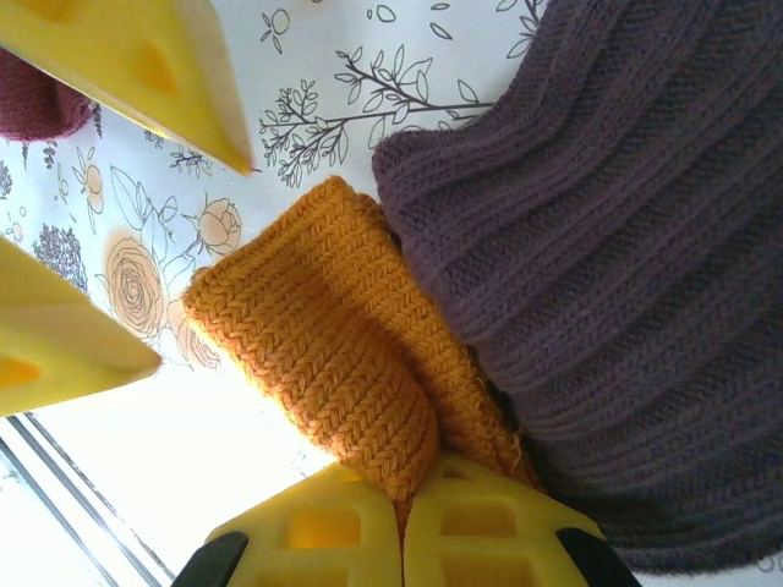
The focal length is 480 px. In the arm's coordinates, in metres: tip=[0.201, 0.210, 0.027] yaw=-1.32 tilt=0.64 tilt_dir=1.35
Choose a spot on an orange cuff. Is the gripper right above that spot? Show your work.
Orange cuff: at (317, 356)
Going straight down, the gripper lands at: (446, 437)
Error right in the picture ≈ -0.005 m
Error up in the picture ≈ 0.028 m
Picture right, in the arm's axes = (cos(yaw), sin(yaw)) = (cos(-1.32), sin(-1.32)) = (0.248, -0.969)
Picture up, in the arm's axes = (-sin(yaw), cos(yaw)) = (0.969, 0.248)
Move = error right · picture right + error up · picture up = -0.005 · (0.248, -0.969) + 0.028 · (0.969, 0.248) = (0.026, 0.012) m
Goal = tip + move = (0.201, 0.210) + (0.026, 0.012) = (0.227, 0.222) m
Length of the move = √(0.026² + 0.012²) = 0.029 m
Lined up (within 0.02 m)? 0.029 ≥ 0.02, so no
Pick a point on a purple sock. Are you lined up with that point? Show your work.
Purple sock: at (612, 245)
Going straight down, the gripper lands at: (446, 437)
Error right in the picture ≈ 0.035 m
Error up in the picture ≈ 0.046 m
Picture right, in the arm's axes = (cos(yaw), sin(yaw)) = (cos(-1.32), sin(-1.32)) = (0.248, -0.969)
Picture up, in the arm's axes = (-sin(yaw), cos(yaw)) = (0.969, 0.248)
Move = error right · picture right + error up · picture up = 0.035 · (0.248, -0.969) + 0.046 · (0.969, 0.248) = (0.053, -0.023) m
Goal = tip + move = (0.201, 0.210) + (0.053, -0.023) = (0.254, 0.187) m
Length of the move = √(0.053² + (-0.023)²) = 0.058 m
Lined up (within 0.02 m)? 0.058 ≥ 0.02, so no
